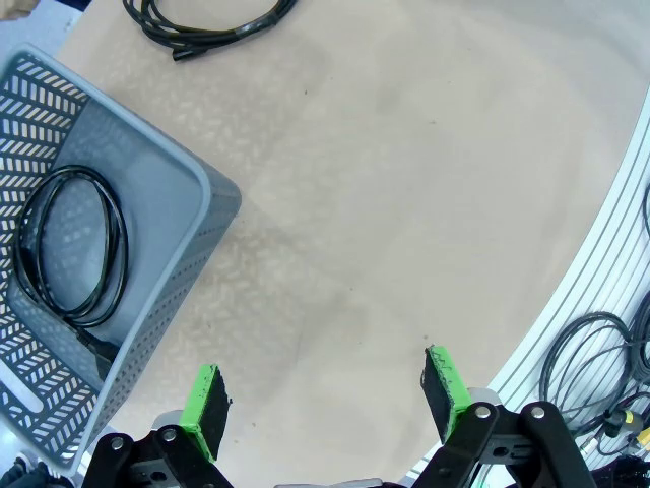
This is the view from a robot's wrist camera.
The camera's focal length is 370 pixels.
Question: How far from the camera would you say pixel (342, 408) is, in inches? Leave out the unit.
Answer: 13.6

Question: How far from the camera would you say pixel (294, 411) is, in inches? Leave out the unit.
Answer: 13.6

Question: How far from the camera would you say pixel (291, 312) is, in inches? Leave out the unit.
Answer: 13.0

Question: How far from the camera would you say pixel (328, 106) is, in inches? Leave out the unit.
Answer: 12.0

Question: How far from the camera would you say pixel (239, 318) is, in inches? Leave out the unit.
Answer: 13.1

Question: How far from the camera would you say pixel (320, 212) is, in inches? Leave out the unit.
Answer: 12.5

